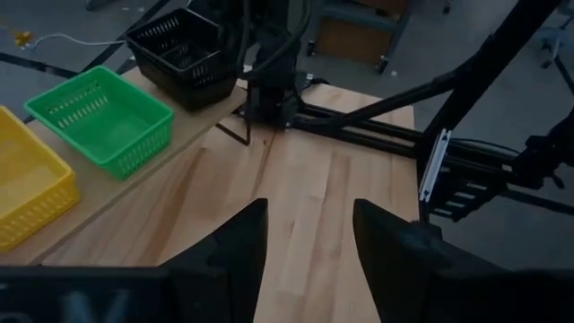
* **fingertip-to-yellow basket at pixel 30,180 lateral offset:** Left: 13.5 inches
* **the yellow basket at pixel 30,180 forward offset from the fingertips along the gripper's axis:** 9.5 inches
